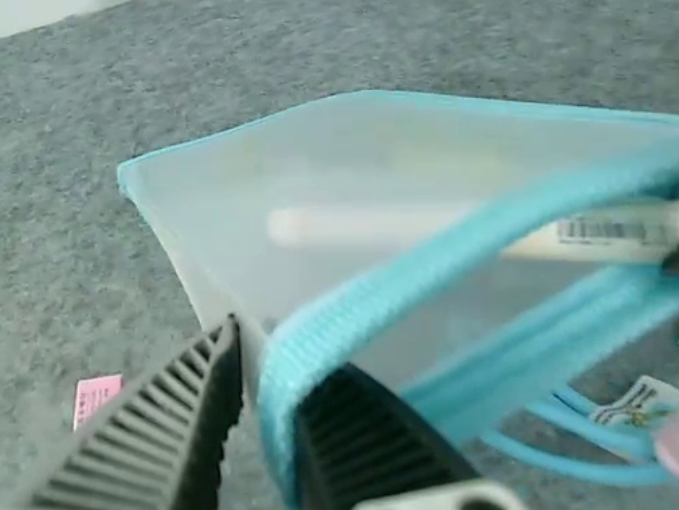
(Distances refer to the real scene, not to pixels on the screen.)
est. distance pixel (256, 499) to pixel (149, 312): 3.3 inches
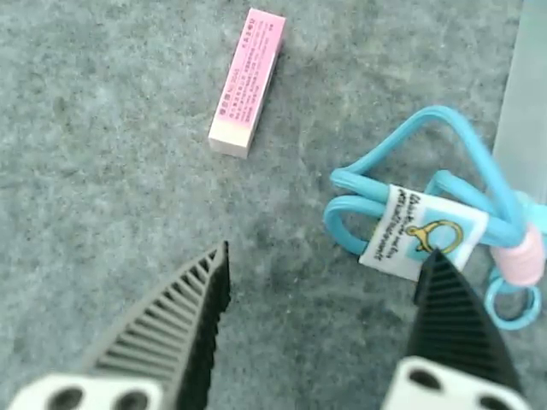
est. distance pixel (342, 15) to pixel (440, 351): 5.4 inches
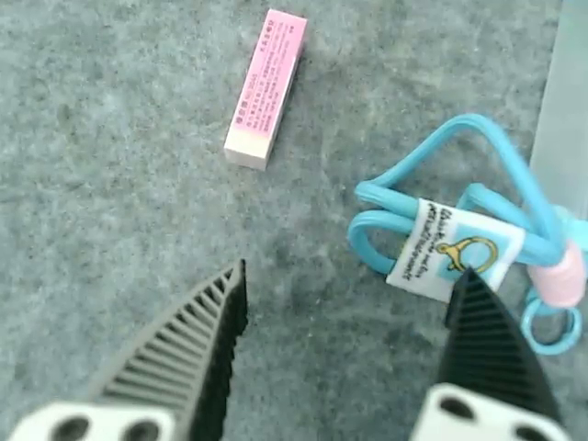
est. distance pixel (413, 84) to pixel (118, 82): 4.5 inches
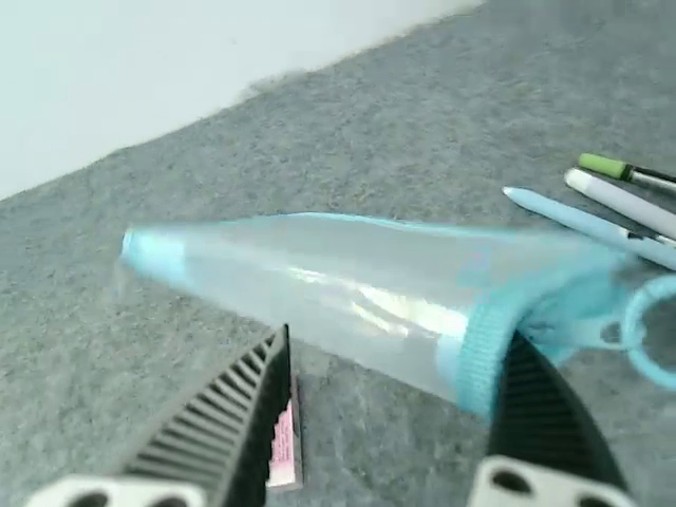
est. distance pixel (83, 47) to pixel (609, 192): 15.8 inches
